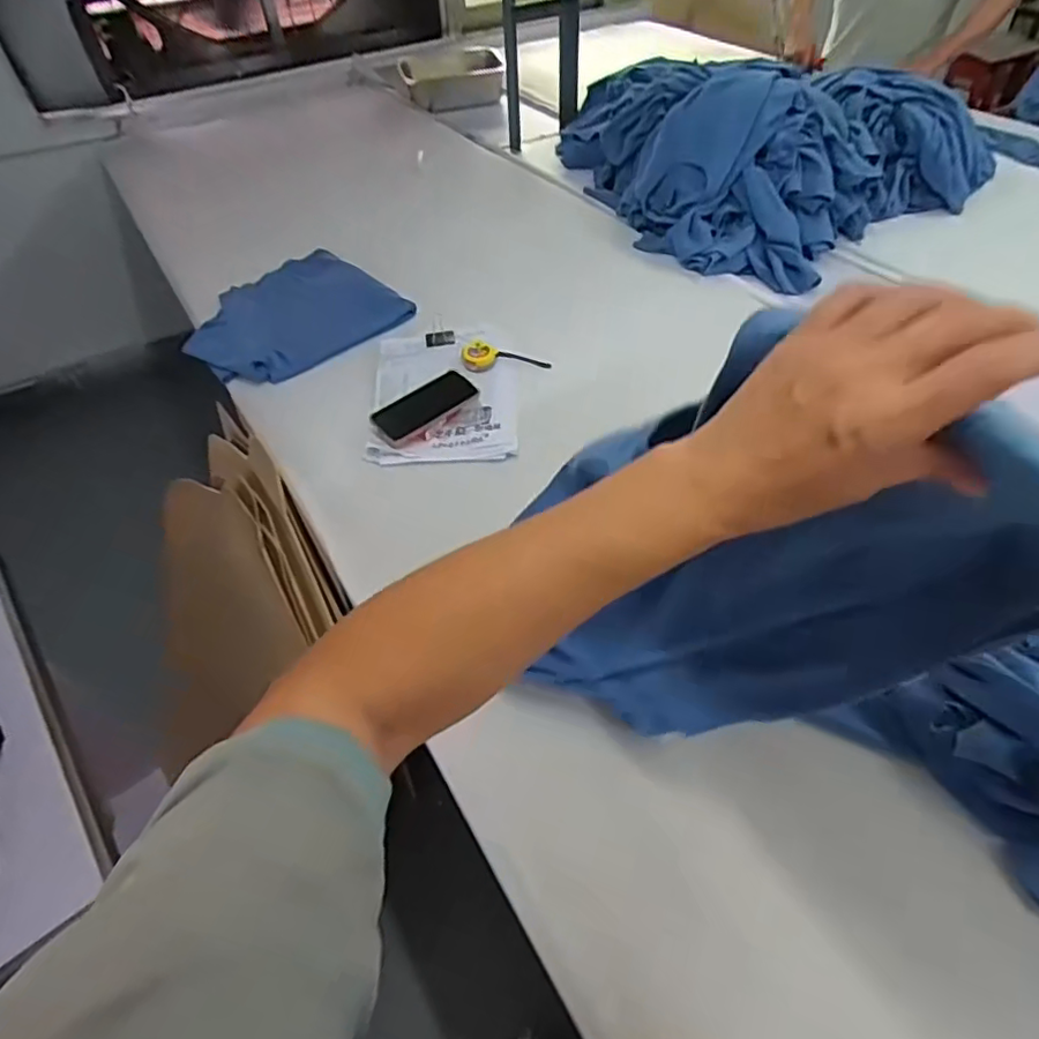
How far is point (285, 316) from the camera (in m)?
1.220
